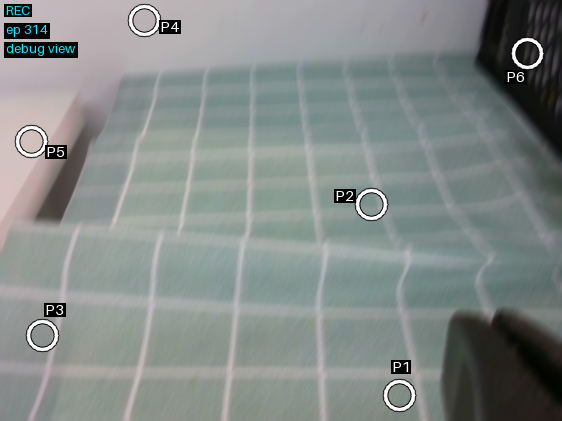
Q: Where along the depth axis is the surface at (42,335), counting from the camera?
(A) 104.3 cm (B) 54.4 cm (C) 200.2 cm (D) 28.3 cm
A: D
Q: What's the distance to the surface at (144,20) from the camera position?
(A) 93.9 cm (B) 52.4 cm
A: B
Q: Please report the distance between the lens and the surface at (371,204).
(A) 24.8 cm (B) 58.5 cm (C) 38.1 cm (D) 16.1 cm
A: C
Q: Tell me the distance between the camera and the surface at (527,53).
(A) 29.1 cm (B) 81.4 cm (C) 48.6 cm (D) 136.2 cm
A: C
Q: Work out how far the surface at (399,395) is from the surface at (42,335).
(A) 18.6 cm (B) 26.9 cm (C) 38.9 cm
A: A
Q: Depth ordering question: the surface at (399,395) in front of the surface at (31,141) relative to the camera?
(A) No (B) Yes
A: B
